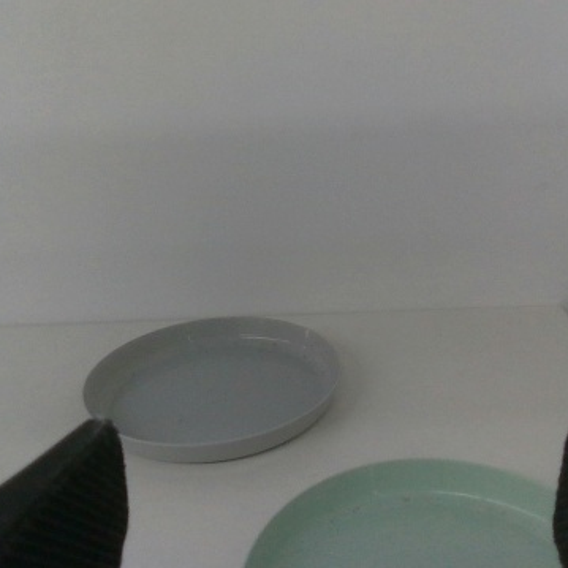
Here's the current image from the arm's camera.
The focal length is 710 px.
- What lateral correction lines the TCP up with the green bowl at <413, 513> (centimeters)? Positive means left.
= -5.5
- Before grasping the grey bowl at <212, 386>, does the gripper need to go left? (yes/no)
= yes
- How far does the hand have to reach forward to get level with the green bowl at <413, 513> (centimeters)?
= 22.9
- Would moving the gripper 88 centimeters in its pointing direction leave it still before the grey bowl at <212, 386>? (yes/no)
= no
